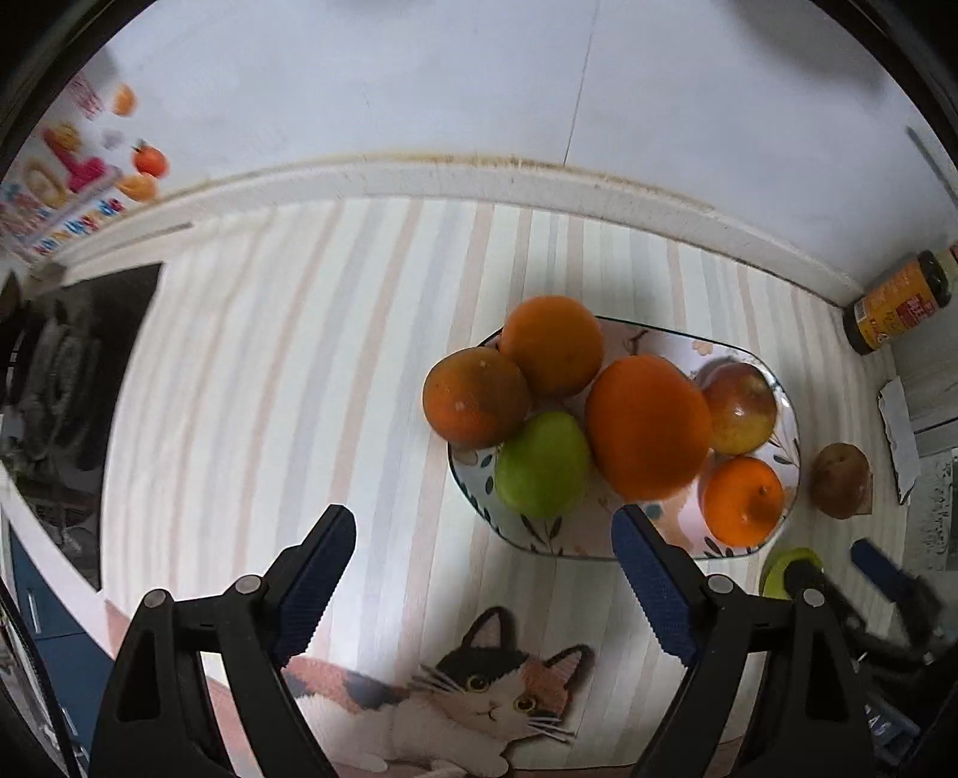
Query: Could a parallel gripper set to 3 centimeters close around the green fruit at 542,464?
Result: no
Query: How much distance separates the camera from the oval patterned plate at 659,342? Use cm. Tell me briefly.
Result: Roughly 23.4 centimeters.
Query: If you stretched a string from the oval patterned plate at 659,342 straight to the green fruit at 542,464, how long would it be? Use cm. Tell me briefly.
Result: Close to 13.3 centimeters.
